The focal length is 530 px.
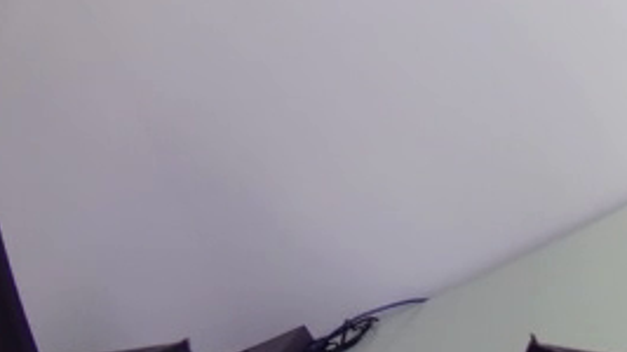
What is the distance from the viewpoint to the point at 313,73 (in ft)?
2.697

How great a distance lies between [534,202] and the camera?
0.734 m

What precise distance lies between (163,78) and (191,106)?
0.079m

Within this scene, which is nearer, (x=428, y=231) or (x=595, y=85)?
(x=595, y=85)

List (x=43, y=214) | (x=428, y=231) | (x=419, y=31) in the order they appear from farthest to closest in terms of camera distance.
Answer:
(x=43, y=214)
(x=428, y=231)
(x=419, y=31)

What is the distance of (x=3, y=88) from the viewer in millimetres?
1117

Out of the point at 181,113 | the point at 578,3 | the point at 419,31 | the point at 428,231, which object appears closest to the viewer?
the point at 578,3

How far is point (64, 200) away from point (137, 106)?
0.314 m

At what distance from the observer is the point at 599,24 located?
64.4cm

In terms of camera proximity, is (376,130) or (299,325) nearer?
(376,130)

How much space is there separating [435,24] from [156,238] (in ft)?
2.141

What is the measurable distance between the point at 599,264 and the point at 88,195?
961 mm

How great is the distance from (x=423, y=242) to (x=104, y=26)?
718mm

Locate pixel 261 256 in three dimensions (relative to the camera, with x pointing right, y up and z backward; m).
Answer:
(-0.092, -0.142, -0.934)

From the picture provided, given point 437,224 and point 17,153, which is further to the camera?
point 17,153

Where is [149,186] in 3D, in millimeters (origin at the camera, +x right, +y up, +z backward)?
(-316, -17, -993)

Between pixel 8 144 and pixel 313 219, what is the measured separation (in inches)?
31.75

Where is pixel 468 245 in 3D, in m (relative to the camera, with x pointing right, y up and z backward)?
(0.237, -0.105, -0.788)

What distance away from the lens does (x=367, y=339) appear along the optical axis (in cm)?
80.6

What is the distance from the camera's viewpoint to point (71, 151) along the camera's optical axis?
3.467 ft

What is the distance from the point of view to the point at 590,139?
0.684 metres

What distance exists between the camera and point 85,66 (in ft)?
3.270

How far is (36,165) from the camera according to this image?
111.4cm
